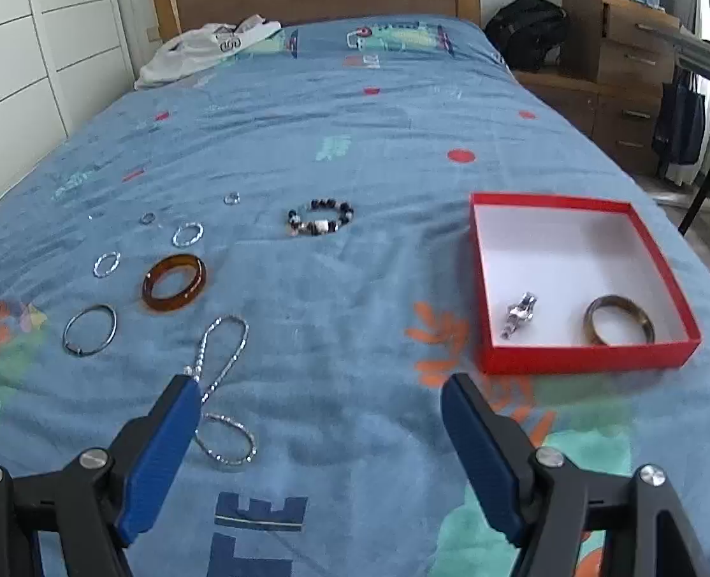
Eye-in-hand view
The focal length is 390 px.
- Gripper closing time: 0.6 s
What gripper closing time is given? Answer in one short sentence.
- The gripper closing time is 0.6 s.
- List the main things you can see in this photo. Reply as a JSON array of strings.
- ["bed with blue patterned bedding", "open red and white box", "beaded bracelet", "brown bangle", "silver rings or bangles", "silver chain or necklace", "white cloth", "black bag", "wooden drawers", "gripper jaws"]
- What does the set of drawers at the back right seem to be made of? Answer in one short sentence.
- The drawers seem to be made of wood.
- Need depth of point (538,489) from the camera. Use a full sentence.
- From the viewpoint of this photo, point (538,489) is 69 millimetres away.
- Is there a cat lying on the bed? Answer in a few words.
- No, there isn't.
